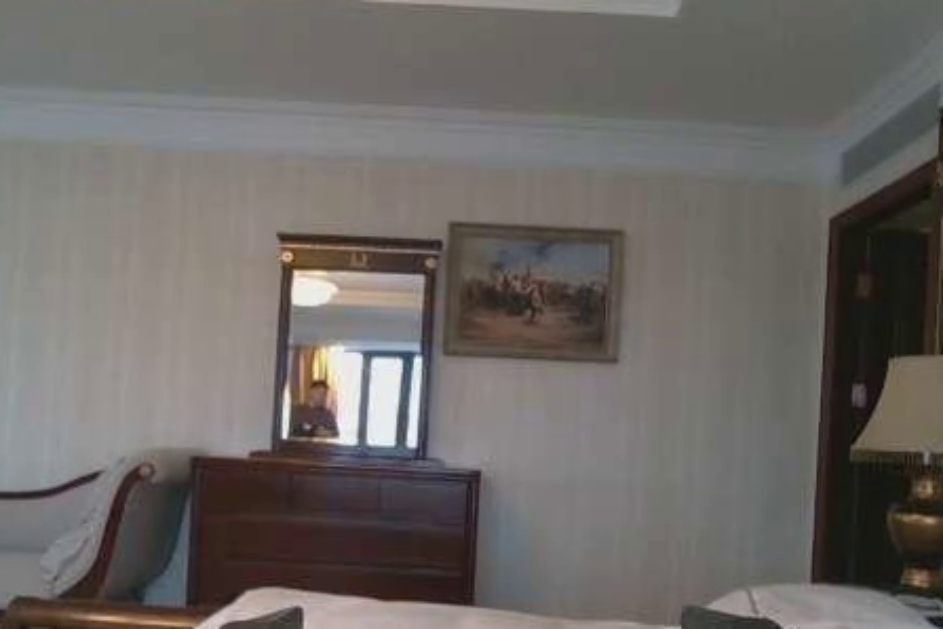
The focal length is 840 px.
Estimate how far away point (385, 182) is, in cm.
365.6
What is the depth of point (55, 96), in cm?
360.9
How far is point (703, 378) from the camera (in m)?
3.662
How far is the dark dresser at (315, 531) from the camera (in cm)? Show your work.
True size ≈ 108.0 cm
Edge pixels: (193, 531), (475, 531)
Size in pixels = 475 - 193 = 282 px
Depth = focal length × true size / size in pixels = 840 × 108.0 / 282 = 321.7 cm
